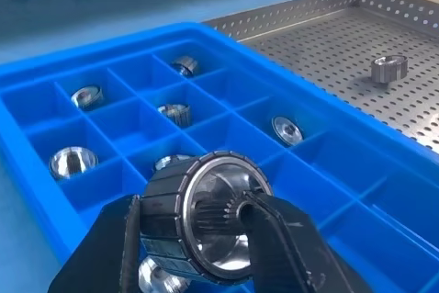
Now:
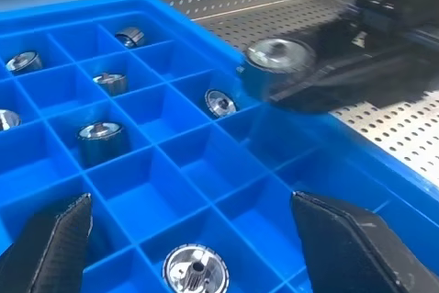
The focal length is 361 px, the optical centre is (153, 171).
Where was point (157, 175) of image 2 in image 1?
hidden
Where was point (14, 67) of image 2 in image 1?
[78, 102]
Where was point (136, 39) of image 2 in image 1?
[191, 68]
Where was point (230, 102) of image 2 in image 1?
[295, 127]
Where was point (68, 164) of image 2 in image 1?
hidden
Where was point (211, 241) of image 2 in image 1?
hidden
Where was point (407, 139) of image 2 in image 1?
out of view
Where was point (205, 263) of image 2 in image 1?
out of view
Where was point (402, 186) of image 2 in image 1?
out of view
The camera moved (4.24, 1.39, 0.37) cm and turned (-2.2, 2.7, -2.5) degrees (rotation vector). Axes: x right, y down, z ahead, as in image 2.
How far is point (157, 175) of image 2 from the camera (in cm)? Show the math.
In image 1: hidden, so can't triangulate
Depth ≈ 24.3 cm
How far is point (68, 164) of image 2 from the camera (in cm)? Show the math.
In image 1: hidden, so can't triangulate
Depth ≈ 22.7 cm
